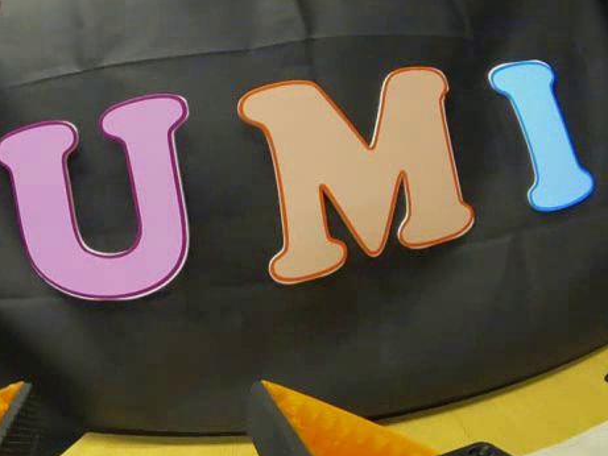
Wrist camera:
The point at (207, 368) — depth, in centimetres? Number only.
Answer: 58.9
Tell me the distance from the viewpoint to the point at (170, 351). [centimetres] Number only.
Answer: 57.6
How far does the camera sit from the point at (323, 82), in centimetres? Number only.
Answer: 57.1
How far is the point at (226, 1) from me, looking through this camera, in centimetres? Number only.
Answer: 53.9
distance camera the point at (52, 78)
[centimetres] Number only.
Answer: 50.2
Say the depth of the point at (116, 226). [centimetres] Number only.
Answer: 53.6
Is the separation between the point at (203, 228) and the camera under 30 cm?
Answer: No.
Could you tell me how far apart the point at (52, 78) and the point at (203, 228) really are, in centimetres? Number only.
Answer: 34.4
